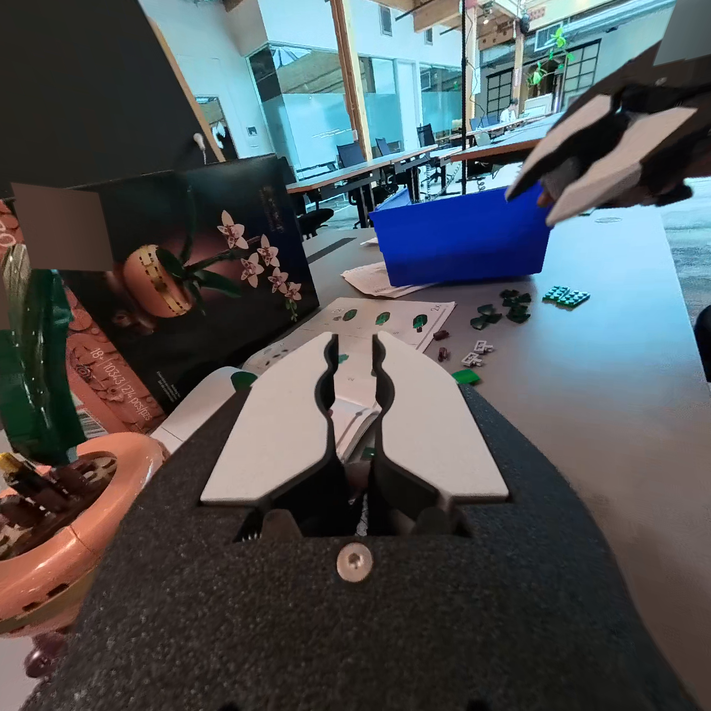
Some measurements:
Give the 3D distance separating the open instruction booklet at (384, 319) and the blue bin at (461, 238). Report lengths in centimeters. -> Close to 13.3 cm.
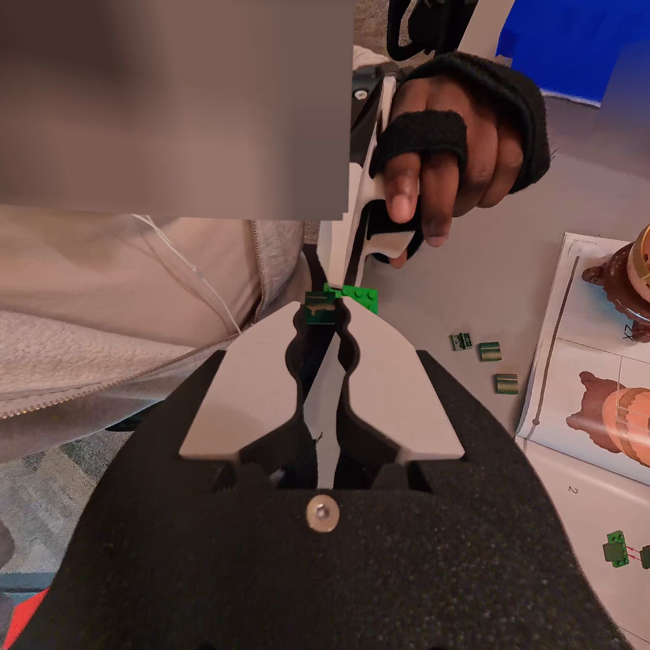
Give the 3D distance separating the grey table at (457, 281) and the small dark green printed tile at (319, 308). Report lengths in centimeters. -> Close to 20.2 cm.
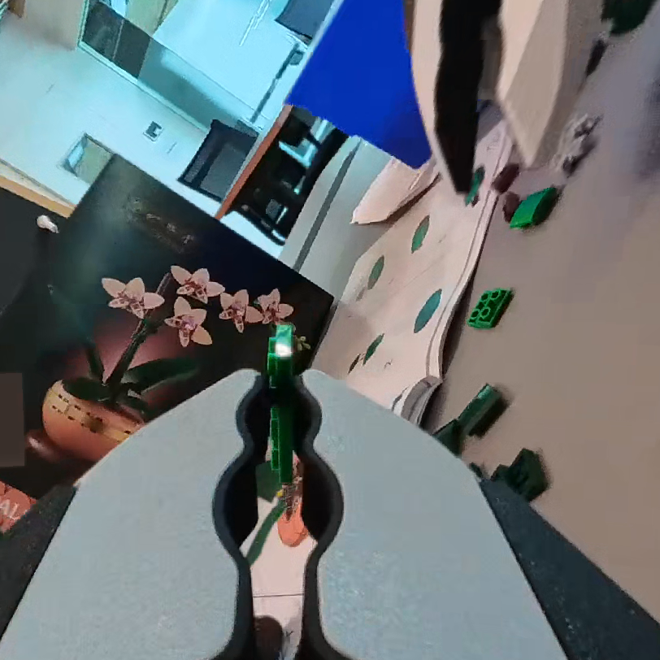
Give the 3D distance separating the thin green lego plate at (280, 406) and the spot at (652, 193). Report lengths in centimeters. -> Close to 15.9 cm.
